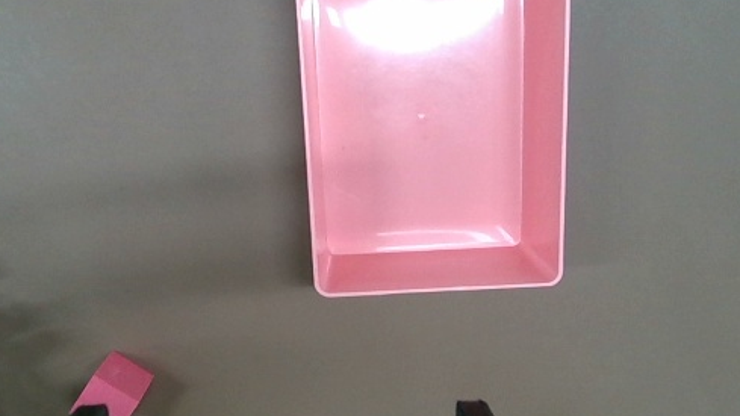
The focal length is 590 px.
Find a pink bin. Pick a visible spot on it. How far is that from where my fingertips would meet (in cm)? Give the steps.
Where the fingertips would meet: pixel (284, 410), depth ≈ 16.4 cm
Pink bin: pixel (435, 44), depth ≈ 61.6 cm
Forward = object depth - fingertip depth = 61.6 - 16.4 = 45.2 cm
Right of the fingertips ≈ 12.9 cm
Down from the fingertips ≈ -22.1 cm
Distance = √(forward² + right² + down²) = √(45.2² + 12.9² + (-22.1)²) = 51.9 cm
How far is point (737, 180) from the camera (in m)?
0.638
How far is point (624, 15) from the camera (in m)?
0.604
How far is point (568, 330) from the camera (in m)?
0.683
